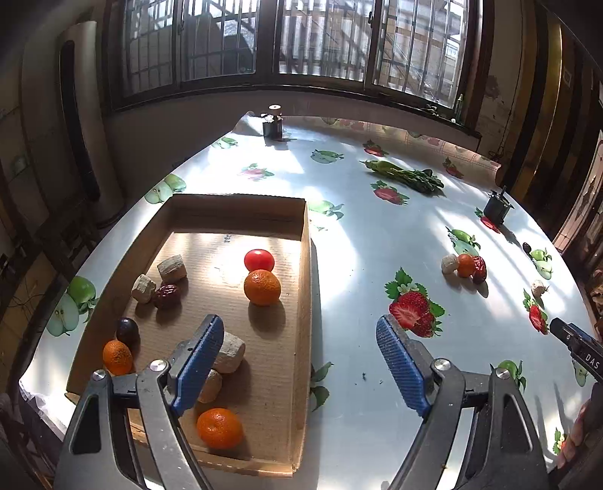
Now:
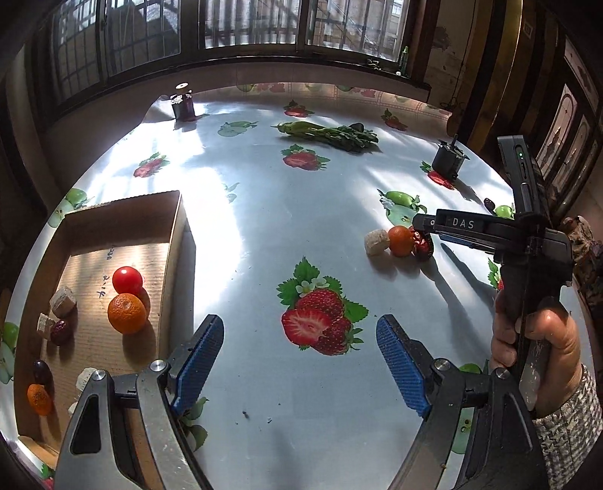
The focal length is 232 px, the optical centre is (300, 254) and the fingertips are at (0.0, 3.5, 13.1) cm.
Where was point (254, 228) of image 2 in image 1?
[361, 241]
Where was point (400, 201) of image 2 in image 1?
[462, 238]
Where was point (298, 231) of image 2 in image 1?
[393, 248]
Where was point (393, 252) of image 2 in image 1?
[459, 273]
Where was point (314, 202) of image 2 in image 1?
[402, 229]
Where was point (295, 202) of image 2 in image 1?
[388, 227]
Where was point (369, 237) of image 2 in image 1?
[446, 259]
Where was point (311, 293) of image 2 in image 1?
[408, 293]
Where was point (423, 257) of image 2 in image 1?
[478, 281]
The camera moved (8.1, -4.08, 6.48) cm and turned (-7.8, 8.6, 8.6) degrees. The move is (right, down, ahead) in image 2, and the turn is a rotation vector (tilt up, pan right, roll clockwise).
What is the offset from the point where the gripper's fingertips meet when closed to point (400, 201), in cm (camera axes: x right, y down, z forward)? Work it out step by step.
In image 1: (462, 238)
Lens distortion: too large to triangulate
Depth ≈ 30.7 cm
Right of the camera ≈ 14.4 cm
Down from the camera ≈ -7.6 cm
Offset = (right, down, depth) - fingertips = (14.4, -7.6, 30.7) - (0.0, 3.5, 13.1) = (14.4, -11.1, 17.6) cm
Between the fingers? no
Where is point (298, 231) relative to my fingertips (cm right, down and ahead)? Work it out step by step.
In image 1: (393, 248)
Lens distortion: too large to triangulate
Depth ≈ 25.0 cm
Right of the camera = (x - centre x) × depth / focal length = (298 - 300) × 25.0 / 232 = -0.2 cm
Down from the camera = (y - centre y) × depth / focal length = (231 - 254) × 25.0 / 232 = -2.5 cm
Offset = (right, down, depth) - fingertips = (-0.2, -2.5, 25.0) - (0.0, 3.5, 13.1) = (-0.2, -6.0, 11.9) cm
Between the fingers? no
